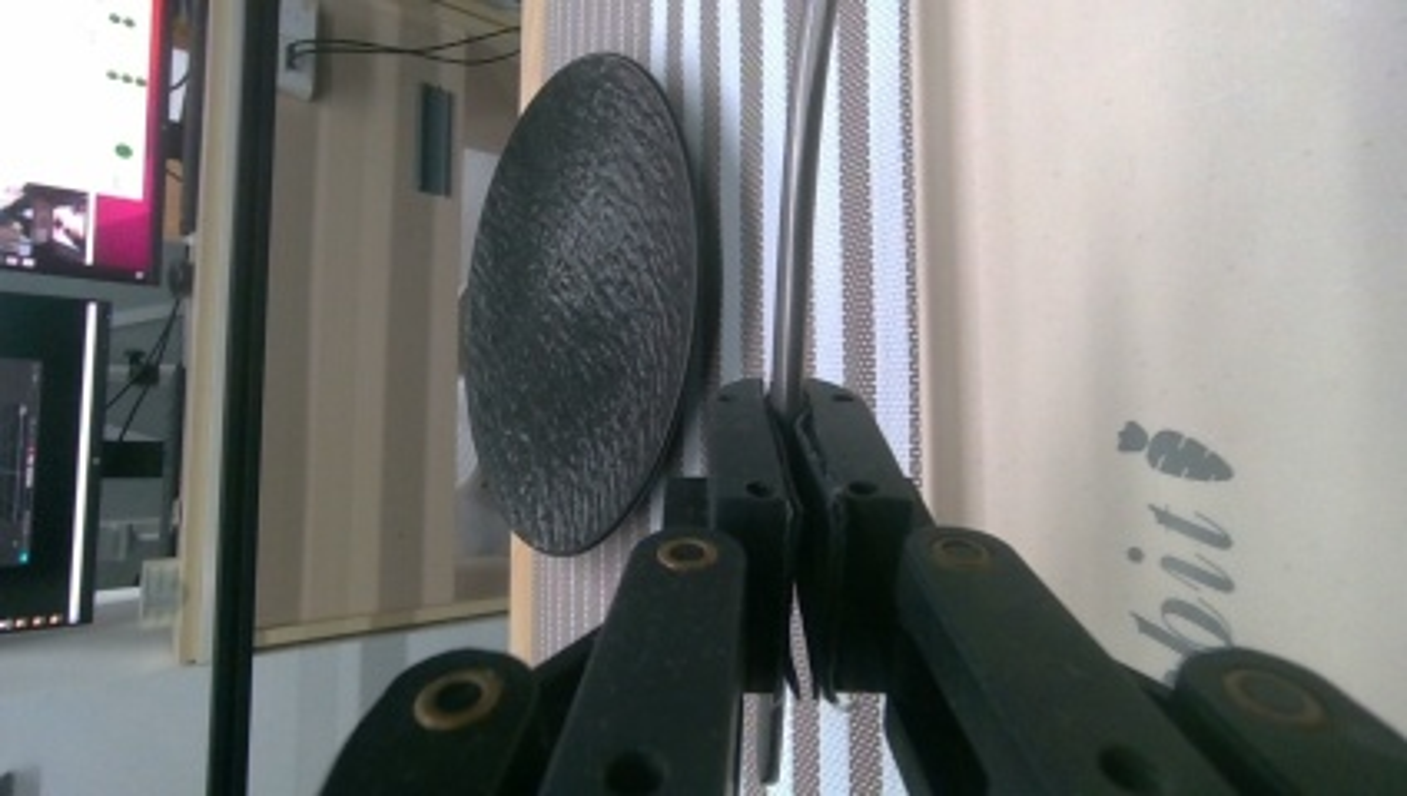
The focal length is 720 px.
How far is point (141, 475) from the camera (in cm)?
143.3
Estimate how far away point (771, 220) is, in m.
0.233
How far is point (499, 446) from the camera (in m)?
0.355
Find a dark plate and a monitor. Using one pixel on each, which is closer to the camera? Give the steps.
Dark plate: pixel (579, 306), depth ≈ 31.7 cm
Monitor: pixel (84, 48), depth ≈ 126.5 cm
Comparison: 31.7 < 126.5
Answer: dark plate
